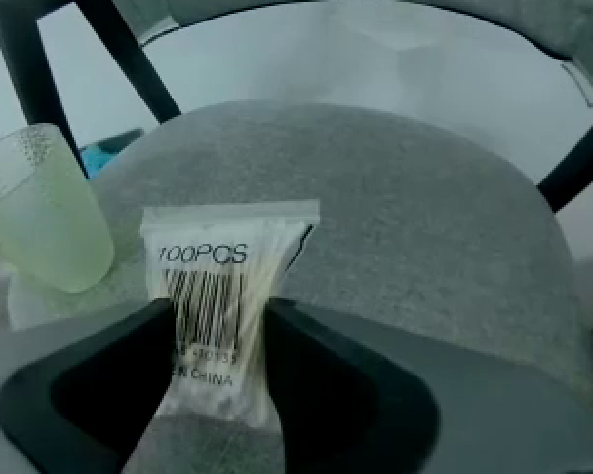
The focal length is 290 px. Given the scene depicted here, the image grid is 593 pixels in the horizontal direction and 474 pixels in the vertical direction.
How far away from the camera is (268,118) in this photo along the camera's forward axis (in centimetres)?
29.7

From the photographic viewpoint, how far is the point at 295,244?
12.3 cm

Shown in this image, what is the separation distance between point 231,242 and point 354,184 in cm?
14.8

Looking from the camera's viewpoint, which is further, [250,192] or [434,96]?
[434,96]

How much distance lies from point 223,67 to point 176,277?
60.3 cm

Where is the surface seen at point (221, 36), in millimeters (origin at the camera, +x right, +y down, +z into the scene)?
(-142, -412, 504)

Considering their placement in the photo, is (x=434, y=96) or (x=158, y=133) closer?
(x=158, y=133)

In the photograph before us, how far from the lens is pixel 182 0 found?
0.241 metres

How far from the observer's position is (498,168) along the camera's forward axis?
0.253 meters

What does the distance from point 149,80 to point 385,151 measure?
0.279 meters

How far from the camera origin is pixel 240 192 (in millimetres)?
234

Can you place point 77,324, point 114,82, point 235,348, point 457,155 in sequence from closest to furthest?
1. point 77,324
2. point 235,348
3. point 457,155
4. point 114,82

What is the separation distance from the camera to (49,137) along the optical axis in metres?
0.127

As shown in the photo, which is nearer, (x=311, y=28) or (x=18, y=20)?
(x=18, y=20)

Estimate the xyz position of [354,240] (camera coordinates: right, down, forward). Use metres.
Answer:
(0.039, 0.003, 0.210)

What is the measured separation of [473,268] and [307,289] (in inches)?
4.34

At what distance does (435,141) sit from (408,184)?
7.4 cm

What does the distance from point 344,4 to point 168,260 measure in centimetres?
67.5

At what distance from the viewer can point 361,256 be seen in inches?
7.97

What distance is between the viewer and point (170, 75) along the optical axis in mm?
524

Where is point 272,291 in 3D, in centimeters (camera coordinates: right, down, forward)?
(-0.9, 2.1, 11.6)

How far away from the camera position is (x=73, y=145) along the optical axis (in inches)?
9.15

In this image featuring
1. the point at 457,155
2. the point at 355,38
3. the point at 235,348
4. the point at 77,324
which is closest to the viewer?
the point at 77,324
